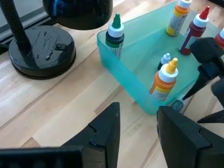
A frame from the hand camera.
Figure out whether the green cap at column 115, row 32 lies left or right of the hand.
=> Left
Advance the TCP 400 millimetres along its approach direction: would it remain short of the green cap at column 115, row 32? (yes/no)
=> No
